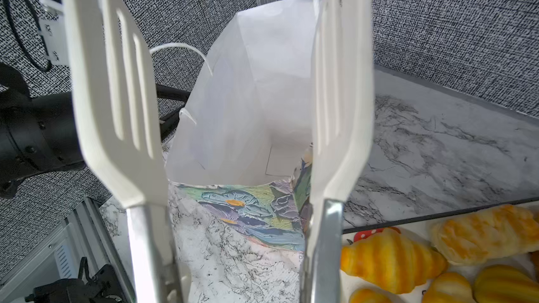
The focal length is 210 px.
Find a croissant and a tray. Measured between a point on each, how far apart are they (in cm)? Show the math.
Croissant: at (385, 259), depth ≈ 29.4 cm
Tray: at (407, 302), depth ≈ 30.5 cm
Gap across the image ≈ 7.3 cm
Depth gap = 30.5 − 29.4 = 1.1 cm
Total distance = √(gap across the image² + depth gap²) = √(7.3² + 1.1²) = 7.4 cm
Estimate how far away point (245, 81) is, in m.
0.304
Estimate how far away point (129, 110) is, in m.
0.068
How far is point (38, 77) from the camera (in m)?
0.410
